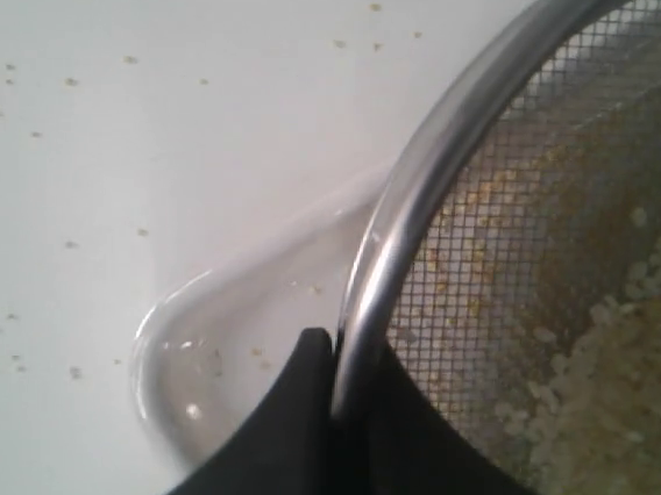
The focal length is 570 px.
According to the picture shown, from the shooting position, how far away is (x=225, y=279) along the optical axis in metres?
0.155

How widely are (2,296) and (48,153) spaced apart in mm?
41

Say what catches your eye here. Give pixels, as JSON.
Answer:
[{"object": "grains", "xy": [632, 394]}]

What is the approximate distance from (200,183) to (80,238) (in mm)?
35

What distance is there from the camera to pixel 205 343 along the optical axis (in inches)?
6.21

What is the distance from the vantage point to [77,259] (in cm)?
15.6

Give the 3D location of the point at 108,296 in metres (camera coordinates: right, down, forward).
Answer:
(-0.060, 0.013, 0.158)

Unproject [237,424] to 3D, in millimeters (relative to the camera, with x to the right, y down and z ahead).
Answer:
(-26, 49, 162)

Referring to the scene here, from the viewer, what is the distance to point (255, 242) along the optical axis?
0.154 m

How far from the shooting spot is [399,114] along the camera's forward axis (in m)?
0.151

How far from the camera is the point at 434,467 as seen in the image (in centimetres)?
7.1

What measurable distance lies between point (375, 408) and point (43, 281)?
0.110m

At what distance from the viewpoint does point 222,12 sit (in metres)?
0.146

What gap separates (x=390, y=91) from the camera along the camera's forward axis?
0.151m

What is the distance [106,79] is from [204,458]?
10.5 centimetres
